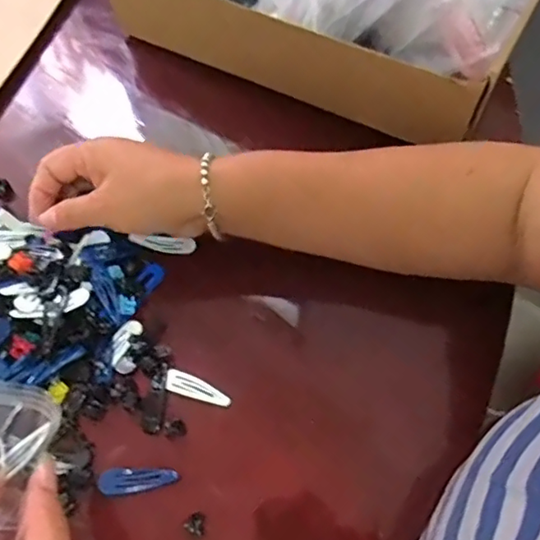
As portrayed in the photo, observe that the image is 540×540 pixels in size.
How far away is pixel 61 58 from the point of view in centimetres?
65.3

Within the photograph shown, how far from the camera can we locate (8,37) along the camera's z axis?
523 millimetres

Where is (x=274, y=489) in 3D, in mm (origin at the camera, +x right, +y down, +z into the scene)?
(3, 135, 345)

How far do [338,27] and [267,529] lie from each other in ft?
1.21

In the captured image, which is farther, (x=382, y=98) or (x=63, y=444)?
(x=382, y=98)

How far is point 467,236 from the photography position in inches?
13.74

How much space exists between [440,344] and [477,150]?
0.443 feet

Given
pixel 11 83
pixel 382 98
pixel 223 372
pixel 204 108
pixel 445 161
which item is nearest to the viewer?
pixel 445 161

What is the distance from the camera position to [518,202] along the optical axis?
0.33m

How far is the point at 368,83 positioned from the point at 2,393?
12.72 inches

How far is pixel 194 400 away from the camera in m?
0.36

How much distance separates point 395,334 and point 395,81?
17.7cm

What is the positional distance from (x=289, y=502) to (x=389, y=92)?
0.936 ft

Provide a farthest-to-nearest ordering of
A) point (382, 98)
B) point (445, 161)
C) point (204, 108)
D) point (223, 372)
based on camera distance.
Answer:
point (204, 108), point (382, 98), point (223, 372), point (445, 161)

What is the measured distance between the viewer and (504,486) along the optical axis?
24.0 cm

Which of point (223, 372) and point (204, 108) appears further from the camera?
point (204, 108)

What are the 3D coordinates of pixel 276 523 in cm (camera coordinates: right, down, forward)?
(0.4, 15.3, 33.8)

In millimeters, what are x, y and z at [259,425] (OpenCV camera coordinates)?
(-7, 99, 359)

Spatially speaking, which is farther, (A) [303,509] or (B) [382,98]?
(B) [382,98]

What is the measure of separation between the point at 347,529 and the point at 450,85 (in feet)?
0.95

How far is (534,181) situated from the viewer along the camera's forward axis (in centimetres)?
32.7

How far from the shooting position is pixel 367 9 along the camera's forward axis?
1.426ft

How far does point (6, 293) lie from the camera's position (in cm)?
35.4
